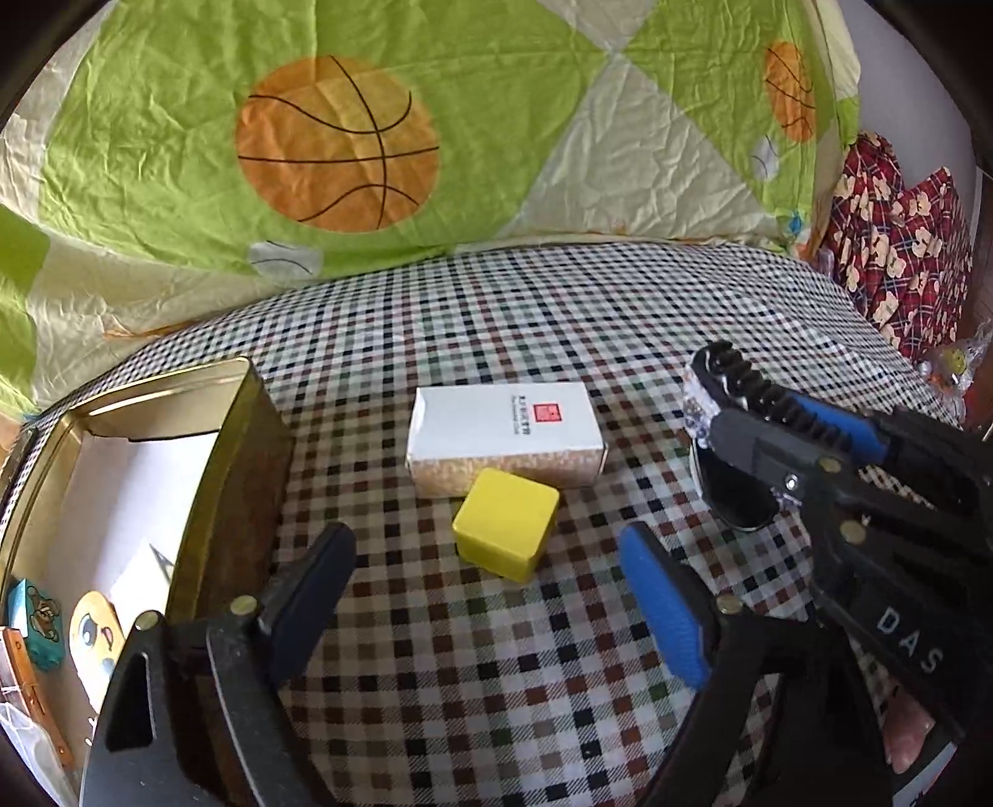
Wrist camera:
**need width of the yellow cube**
approx. 3.1 cm

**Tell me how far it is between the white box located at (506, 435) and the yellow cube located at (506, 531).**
approx. 4.1 cm

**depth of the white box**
approx. 14.5 cm

